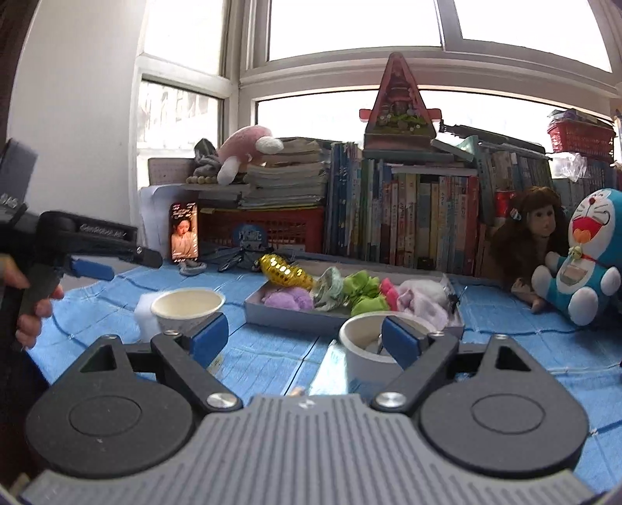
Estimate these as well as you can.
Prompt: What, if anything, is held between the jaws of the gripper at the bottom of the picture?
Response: Nothing

Prompt: Along the viewing direction, how far away is the gold toy @ column 286, row 272, in m?
Response: Estimated at 0.448 metres.

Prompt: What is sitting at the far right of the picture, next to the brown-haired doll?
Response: It is a blue and white Doraemon plush toy.

Prompt: Depth estimate for the shallow white cardboard tray @ column 288, row 317, please. [m]
Response: That's 0.384 metres.

Prompt: From where this photo was taken, how far away is the spot at pixel column 400, row 336, in m?
Response: It's 0.105 metres away.

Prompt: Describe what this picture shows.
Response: A black gripper with blue pads faces a blue-covered surface with white cups and a shallow tray of colorful soft items, with rows of books, toys and windows behind and a hand holding another black device at the left.

